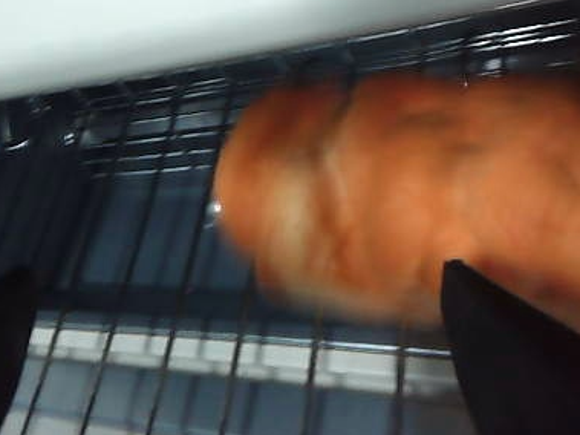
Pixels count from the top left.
How far past the fingertips, in the pointing direction, is the bread located at (455, 192)?

Around 1.3 cm to go.

which way to nudge the arm for the bread located at (455, 192), left or right

Right, judging by the image.

